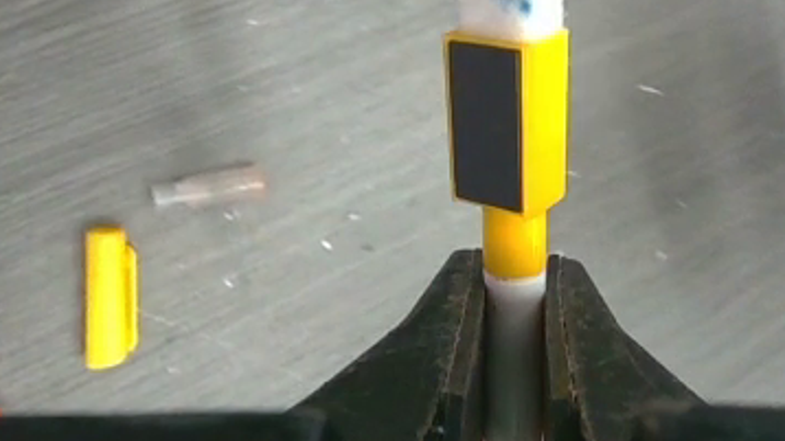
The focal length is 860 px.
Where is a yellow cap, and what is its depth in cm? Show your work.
Pixel: (112, 279)
Edges: (111, 229), (111, 365)
Size in the image = 365 − 229 = 136 px
True size ≈ 4.2 cm
Distance = focal length × true size ÷ size in the image = 860 × 4.2 ÷ 136 = 26.6 cm
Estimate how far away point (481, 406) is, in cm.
13.1
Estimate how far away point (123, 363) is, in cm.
27.1
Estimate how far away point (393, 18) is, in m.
0.297
